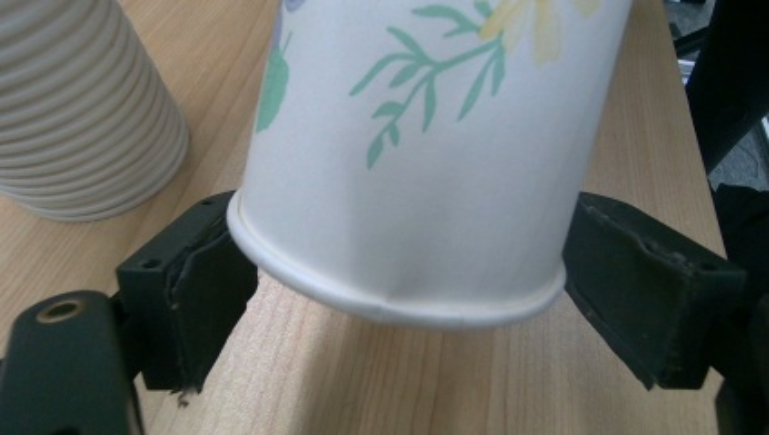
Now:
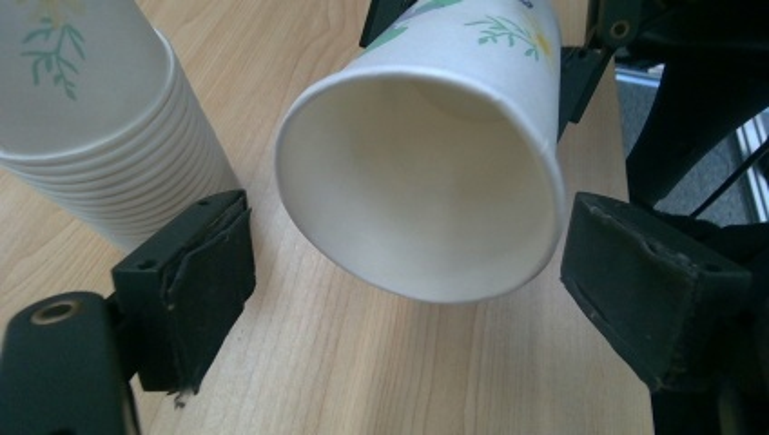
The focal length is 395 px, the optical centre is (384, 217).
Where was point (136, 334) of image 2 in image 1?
on the gripper
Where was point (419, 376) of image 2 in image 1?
[419, 369]
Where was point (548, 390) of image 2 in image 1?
[610, 390]
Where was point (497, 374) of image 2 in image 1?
[533, 366]
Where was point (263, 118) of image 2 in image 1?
[223, 50]
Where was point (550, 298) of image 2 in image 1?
hidden
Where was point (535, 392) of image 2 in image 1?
[591, 392]
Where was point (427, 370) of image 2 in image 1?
[430, 361]
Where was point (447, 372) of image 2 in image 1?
[459, 364]
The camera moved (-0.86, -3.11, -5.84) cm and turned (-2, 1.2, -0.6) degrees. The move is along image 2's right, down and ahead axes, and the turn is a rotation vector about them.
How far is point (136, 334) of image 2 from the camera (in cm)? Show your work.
Match in image 1: it moves with the camera, so can't triangulate
Depth ≈ 6.8 cm
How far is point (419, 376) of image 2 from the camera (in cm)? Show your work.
Match in image 1: (419, 369)
Lens distortion: small
With the camera's turn undone = (419, 369) rotated by (2, -1.2, 0.6) degrees = (409, 353)
Shift in y = 353 - 376 = -23 px
Pixels from centre = 353 - 217 = 136 px
Depth = (focal length * move down - pixels from centre * move ahead) / shift = (395 * (-3.11) - 136 * (-5.84)) / (-23) = (-1228.45 - (-794.24)) / (-23) = -434.21 / (-23) = 18.9 cm
